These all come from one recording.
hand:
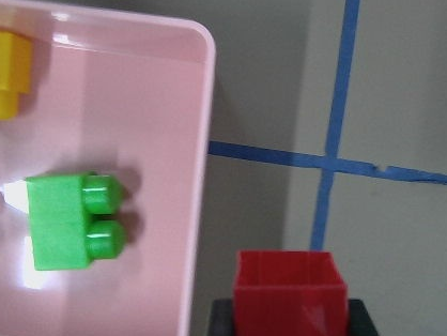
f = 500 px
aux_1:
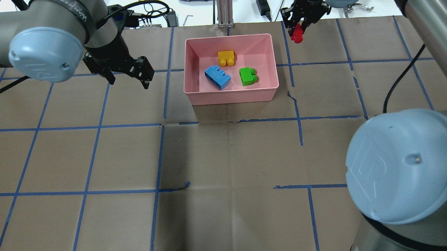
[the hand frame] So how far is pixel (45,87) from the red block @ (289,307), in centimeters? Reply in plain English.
29.0 cm or so.
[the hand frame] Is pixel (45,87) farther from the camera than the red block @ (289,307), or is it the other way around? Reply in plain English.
Pixel (45,87) is the farther one.
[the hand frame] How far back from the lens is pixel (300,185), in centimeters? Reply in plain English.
About 36.0 cm.
